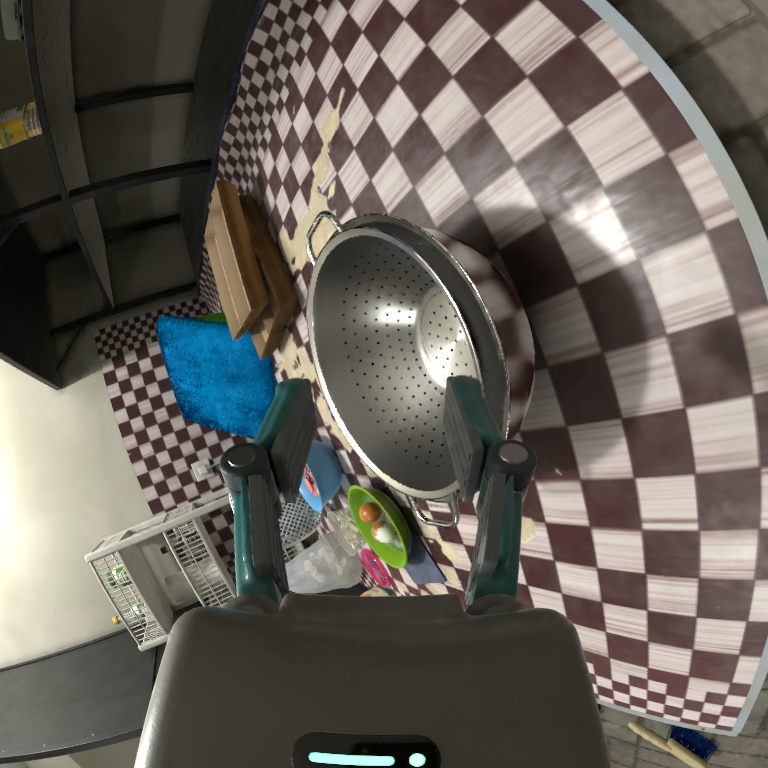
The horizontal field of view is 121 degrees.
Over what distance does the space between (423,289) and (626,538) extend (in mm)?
334

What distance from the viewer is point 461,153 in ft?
0.99

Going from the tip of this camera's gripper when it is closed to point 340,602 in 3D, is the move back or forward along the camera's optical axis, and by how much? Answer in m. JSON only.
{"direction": "back", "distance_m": 0.081}

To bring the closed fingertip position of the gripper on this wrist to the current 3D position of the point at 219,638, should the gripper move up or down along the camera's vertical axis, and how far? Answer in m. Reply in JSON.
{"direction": "down", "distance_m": 0.026}

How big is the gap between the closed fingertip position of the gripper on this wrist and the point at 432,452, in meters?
0.24

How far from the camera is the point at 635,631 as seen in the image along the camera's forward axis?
0.29 meters

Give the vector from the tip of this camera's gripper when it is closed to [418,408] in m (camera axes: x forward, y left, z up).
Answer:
(0.268, -0.041, -0.013)

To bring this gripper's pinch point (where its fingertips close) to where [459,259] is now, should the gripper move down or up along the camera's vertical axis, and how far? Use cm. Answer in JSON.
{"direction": "up", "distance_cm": 9.5}

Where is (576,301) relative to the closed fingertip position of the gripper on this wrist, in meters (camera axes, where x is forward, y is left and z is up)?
(0.135, -0.164, 0.083)

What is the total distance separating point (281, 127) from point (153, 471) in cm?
141.5

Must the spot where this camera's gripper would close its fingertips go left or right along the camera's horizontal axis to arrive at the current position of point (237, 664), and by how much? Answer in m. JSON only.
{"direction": "left", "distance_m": 0.020}

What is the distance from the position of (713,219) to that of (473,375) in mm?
263

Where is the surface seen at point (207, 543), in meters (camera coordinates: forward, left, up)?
(1.093, 0.623, -0.563)

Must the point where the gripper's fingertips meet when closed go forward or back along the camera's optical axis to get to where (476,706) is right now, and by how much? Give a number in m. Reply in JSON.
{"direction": "back", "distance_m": 0.101}

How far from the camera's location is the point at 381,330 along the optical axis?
1.344 ft

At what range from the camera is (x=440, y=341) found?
0.38 meters

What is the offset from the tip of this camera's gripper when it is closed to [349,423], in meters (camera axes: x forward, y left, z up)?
(0.265, 0.036, -0.030)

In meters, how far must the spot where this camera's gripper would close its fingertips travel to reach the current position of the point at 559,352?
0.23

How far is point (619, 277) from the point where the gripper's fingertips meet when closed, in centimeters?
22.9

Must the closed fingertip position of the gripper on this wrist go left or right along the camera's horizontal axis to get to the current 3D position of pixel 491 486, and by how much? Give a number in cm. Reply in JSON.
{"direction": "right", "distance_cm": 3.1}
